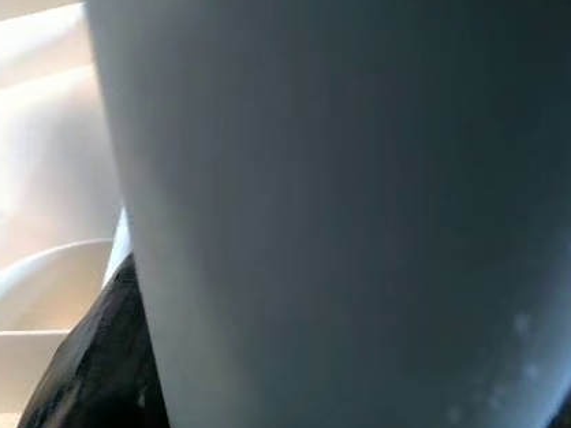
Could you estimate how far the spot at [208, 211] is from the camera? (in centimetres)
5.5 cm.
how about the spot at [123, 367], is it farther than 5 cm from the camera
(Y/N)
Y.
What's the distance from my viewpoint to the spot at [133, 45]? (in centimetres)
5.1 cm.
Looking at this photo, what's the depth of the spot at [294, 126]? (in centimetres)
4.8 cm.
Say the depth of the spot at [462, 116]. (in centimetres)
4.6 cm.
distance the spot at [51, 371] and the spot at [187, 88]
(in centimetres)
3.7 cm.
